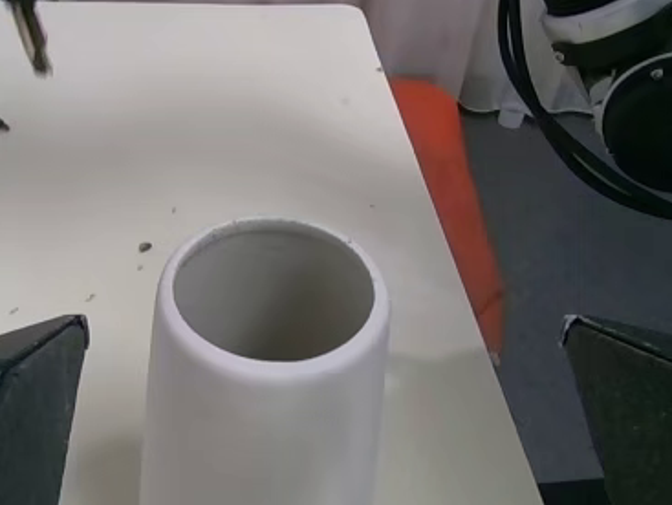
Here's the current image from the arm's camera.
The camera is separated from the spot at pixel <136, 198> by 39.5 centimetres.
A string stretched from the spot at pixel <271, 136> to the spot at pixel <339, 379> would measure 31.8 centimetres.
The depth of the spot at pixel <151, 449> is 18.3 centimetres.
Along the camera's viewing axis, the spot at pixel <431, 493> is 28.0 centimetres out.
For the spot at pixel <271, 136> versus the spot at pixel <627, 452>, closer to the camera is the spot at pixel <627, 452>.
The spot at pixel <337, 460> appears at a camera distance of 18.3 centimetres.
